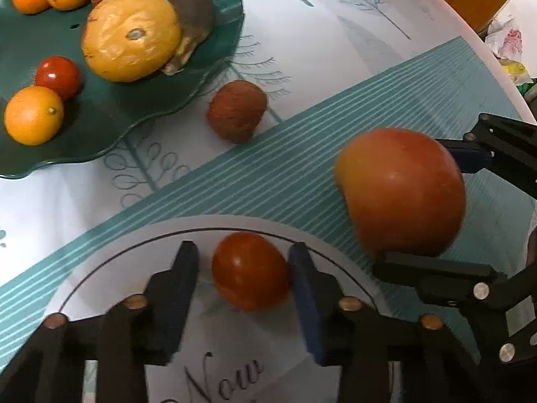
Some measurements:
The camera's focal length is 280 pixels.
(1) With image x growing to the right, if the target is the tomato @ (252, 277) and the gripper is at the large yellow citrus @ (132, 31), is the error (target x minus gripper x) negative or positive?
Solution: positive
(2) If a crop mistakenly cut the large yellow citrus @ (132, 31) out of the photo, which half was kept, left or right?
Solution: right
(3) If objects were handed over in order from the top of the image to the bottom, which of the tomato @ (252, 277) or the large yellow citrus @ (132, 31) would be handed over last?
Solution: the tomato
